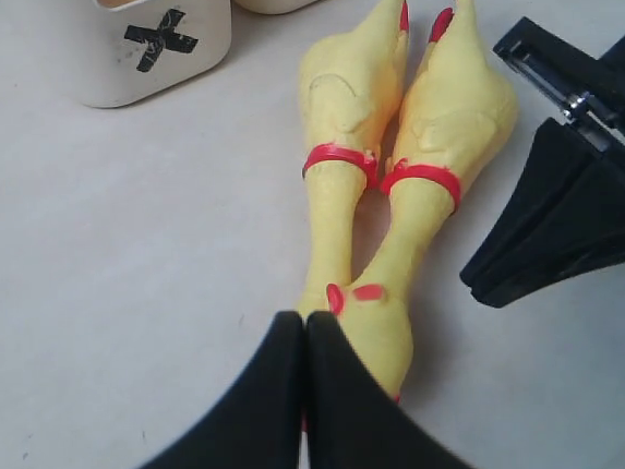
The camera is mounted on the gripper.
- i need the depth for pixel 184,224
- 38.2cm
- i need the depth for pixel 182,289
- 35.3cm
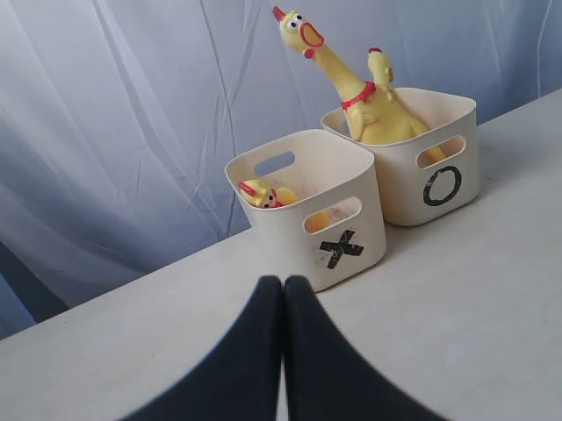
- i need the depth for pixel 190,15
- 77.6cm
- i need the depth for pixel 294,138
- 74.7cm
